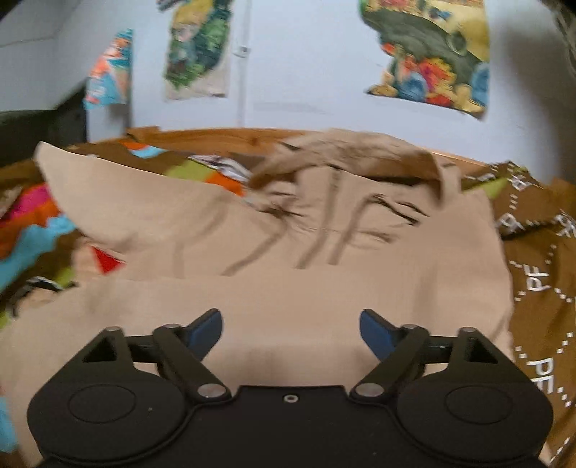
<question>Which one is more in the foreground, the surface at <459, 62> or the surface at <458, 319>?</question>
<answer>the surface at <458, 319></answer>
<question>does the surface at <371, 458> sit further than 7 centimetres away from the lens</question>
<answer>no</answer>
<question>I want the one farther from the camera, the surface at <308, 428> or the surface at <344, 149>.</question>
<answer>the surface at <344, 149></answer>
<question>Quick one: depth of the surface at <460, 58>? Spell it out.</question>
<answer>thirty-four centimetres</answer>
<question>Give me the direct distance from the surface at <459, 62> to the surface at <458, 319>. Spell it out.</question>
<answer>forty-six centimetres</answer>
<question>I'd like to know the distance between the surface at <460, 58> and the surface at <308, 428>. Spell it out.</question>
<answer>fifty-eight centimetres</answer>
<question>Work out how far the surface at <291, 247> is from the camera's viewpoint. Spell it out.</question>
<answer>thirty-seven centimetres</answer>
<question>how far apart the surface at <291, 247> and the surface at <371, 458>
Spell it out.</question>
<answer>thirty-four centimetres</answer>
